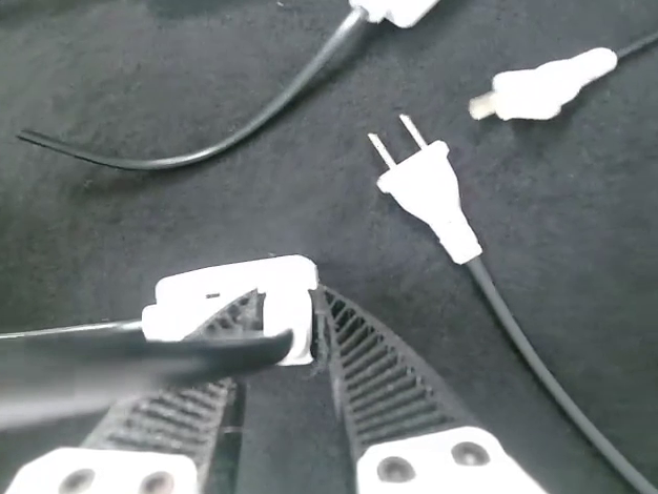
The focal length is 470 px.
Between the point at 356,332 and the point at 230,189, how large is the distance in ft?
0.303

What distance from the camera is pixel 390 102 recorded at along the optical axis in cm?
18.2

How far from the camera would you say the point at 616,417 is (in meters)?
0.161

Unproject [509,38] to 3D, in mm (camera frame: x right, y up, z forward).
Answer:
(69, 80, 182)

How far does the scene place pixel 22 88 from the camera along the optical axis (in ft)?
0.628

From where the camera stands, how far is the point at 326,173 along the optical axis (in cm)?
17.9

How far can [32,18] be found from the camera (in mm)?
195

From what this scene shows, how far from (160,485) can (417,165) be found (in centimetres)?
12.9

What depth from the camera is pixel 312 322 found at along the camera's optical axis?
125mm

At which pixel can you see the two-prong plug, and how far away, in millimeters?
(424, 189), 169 millimeters

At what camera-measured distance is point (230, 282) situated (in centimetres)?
13.4

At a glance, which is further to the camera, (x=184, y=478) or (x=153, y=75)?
(x=153, y=75)

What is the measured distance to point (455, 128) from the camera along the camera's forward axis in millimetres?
179

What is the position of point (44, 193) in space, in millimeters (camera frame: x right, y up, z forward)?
(-109, 20, 185)

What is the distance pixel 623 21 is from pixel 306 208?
142 millimetres

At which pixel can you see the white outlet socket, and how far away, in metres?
(227,294), 0.132 metres

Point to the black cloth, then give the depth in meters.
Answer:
(148, 80), 0.188 meters

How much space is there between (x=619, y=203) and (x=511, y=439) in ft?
0.305
